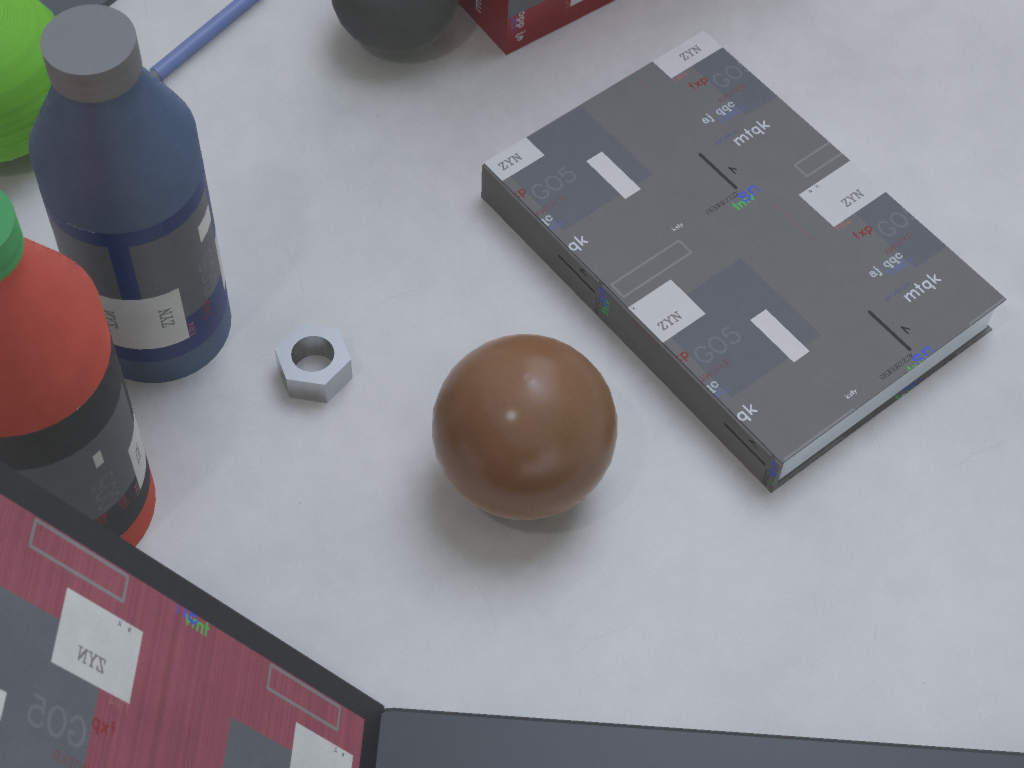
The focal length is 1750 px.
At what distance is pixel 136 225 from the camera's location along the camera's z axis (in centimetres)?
59.1

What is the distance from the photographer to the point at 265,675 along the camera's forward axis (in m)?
0.541

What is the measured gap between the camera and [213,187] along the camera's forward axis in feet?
2.376

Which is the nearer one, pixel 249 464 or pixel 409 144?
pixel 249 464

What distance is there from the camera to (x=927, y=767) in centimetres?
58.8

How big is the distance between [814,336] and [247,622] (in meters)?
0.252

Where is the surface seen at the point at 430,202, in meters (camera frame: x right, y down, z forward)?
(-0.034, -0.075, 0.723)

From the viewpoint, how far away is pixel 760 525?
64.8 centimetres

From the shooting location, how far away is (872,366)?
66.1 cm

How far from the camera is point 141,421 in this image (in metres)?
0.664

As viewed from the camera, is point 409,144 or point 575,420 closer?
point 575,420

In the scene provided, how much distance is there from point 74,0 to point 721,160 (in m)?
0.295

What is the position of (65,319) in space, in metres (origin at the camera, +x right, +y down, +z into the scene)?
(-0.135, -0.020, 0.530)

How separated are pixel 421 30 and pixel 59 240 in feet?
0.650

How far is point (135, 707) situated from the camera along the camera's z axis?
48.7cm

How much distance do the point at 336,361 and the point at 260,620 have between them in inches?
4.11
